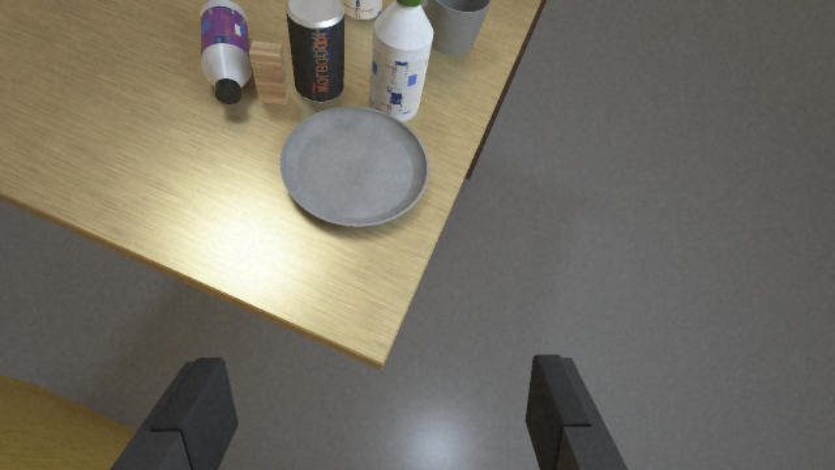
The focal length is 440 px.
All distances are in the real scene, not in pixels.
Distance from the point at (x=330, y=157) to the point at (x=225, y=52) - 0.177 m
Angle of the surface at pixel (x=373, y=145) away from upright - 90 degrees
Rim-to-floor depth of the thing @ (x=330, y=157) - 0.014 m
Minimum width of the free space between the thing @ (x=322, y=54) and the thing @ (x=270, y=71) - 0.011 m
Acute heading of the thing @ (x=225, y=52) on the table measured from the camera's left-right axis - 77 degrees
